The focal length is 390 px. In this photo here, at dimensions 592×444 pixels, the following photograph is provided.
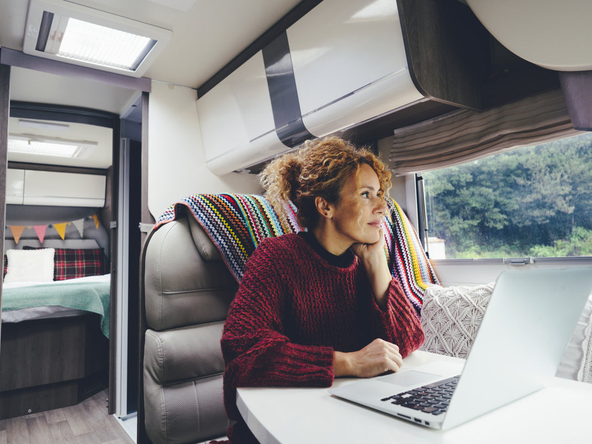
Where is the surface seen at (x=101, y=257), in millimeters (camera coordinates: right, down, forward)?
(-2060, 374, 4176)

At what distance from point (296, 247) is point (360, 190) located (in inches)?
10.8

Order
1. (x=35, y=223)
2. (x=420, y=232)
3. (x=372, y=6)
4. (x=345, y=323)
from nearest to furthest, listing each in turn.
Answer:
(x=345, y=323), (x=372, y=6), (x=420, y=232), (x=35, y=223)

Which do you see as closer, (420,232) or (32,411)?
(420,232)

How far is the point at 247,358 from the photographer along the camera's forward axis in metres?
0.87

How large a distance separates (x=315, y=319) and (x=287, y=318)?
0.27ft

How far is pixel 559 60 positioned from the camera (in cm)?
124

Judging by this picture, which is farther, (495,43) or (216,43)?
(216,43)

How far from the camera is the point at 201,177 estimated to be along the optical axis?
2.61 m

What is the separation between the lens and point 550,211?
5.26 ft

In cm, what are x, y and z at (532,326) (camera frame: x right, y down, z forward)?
(36, 16, 60)

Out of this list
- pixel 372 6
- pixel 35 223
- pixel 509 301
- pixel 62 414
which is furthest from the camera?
pixel 35 223

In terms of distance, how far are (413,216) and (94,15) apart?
1804 mm

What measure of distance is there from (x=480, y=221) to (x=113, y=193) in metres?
2.47

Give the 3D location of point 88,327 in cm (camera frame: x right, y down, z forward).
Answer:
(-167, 85, 317)

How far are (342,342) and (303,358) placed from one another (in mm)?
302

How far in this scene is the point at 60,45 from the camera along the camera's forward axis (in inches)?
79.5

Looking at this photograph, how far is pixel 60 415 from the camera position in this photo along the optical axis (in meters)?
2.87

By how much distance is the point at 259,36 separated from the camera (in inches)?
81.4

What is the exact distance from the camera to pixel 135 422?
2.64 m

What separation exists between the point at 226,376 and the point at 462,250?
1.42 metres

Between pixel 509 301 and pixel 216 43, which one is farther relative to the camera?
pixel 216 43

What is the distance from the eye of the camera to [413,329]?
1125 millimetres
